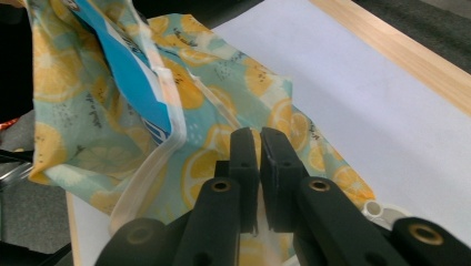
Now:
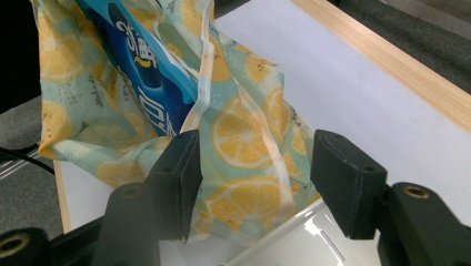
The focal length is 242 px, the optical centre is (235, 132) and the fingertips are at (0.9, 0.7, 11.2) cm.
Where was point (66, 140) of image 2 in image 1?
[59, 165]
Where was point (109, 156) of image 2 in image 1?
[101, 185]
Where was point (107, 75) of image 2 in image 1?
[109, 92]
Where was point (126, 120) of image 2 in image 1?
[128, 138]
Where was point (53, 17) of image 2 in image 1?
[51, 31]
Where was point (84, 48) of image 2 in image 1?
[84, 64]
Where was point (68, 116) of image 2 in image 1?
[62, 140]
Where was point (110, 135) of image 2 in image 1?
[110, 156]
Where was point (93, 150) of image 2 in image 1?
[86, 177]
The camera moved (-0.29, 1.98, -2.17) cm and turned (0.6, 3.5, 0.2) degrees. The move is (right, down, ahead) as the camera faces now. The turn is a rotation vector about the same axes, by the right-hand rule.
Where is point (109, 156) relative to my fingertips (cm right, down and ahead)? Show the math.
In image 1: (101, 185)
Lens distortion: small
Without the rotation = (101, 185) rotated by (-0.6, -3.5, -0.2) degrees = (81, 190)
Shift in y = 190 - 156 = 34 px
Pixels from centre = 190 - 132 = 58 px
Depth = (focal length * move down - pixels from centre * move ahead) / shift = (242 * 1.98 - 58 * (-2.17)) / 34 = (479.16 - (-125.86)) / 34 = 605.02 / 34 = 17.8 cm
Right of the camera = (x - centre x) * depth / focal length = (109 - 235) * 17.8 / 242 = -9.3 cm
Down from the camera = (y - centre y) * depth / focal length = (156 - 132) * 17.8 / 242 = 1.8 cm
Offset = (right, down, depth) - fingertips = (-9.3, 1.8, 17.8) - (0.9, 0.7, 11.2) = (-10.2, 1.1, 6.6) cm
If I closed now, would that point be between the fingertips? no
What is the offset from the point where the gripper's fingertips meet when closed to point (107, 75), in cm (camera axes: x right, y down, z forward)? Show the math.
In image 1: (109, 92)
Lens distortion: small
Without the rotation = (109, 92) rotated by (-0.6, -3.5, -0.2) degrees = (90, 94)
Shift in y = 94 - 75 = 19 px
Pixels from centre = 94 - 132 = -38 px
Depth = (focal length * move down - pixels from centre * move ahead) / shift = (242 * 1.98 - (-38) * (-2.17)) / 19 = (479.16 - 82.46) / 19 = 396.7 / 19 = 20.9 cm
Right of the camera = (x - centre x) * depth / focal length = (107 - 235) * 20.9 / 242 = -11.1 cm
Down from the camera = (y - centre y) * depth / focal length = (75 - 132) * 20.9 / 242 = -4.9 cm
Offset = (right, down, depth) - fingertips = (-11.1, -4.9, 20.9) - (0.9, 0.7, 11.2) = (-12.0, -5.6, 9.7) cm
If I closed now, would that point be between the fingertips? no
